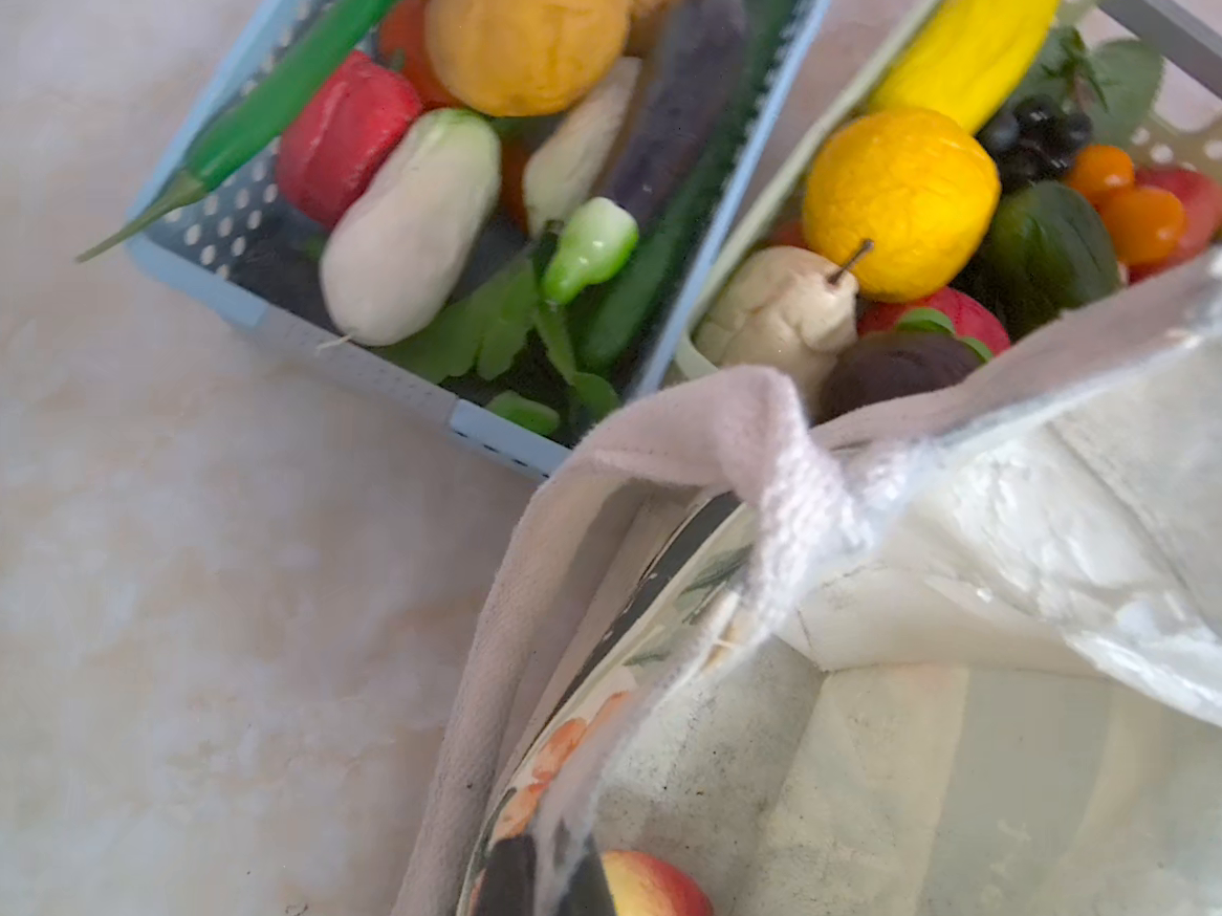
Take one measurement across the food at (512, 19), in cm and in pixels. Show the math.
Physical size ≈ 8.4 cm
Edge pixels: (427, 19), (628, 19)
Apparent size = 628 - 427 = 201 px
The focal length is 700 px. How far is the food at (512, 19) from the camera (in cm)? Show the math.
Distance = focal length × physical size / apparent size = 700 × 8.4 / 201 = 29.3 cm
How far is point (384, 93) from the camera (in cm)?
30.9
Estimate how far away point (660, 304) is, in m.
0.296
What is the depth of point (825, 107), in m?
0.402
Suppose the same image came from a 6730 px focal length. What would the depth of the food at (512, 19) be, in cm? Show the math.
Distance = focal length × physical size / apparent size = 6730 × 8.4 / 201 = 281.3 cm
